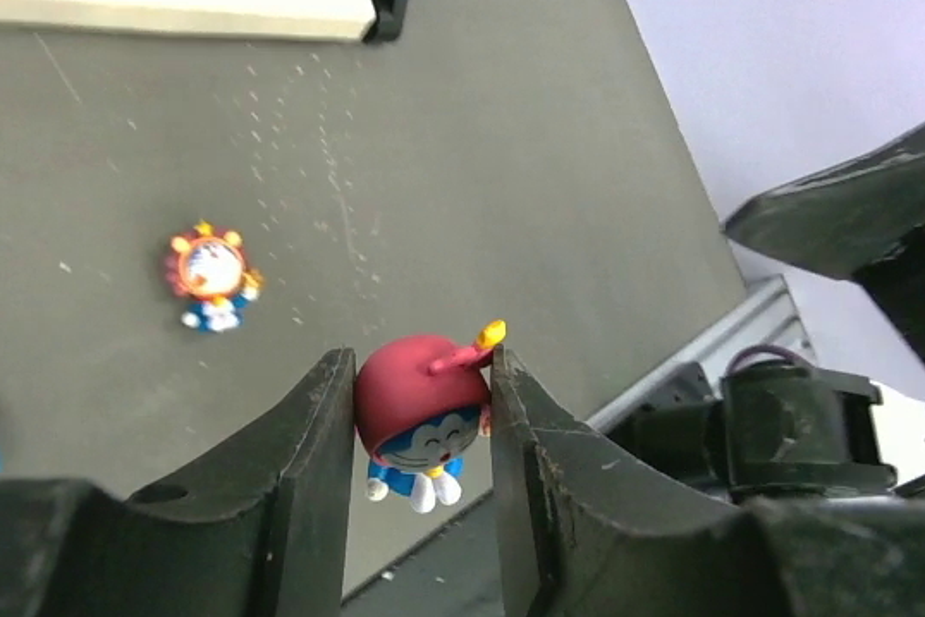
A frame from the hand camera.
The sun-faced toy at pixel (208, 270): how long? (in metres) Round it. 0.05
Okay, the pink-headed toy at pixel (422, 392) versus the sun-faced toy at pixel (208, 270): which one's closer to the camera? pink-headed toy
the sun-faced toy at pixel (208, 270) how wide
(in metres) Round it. 0.03
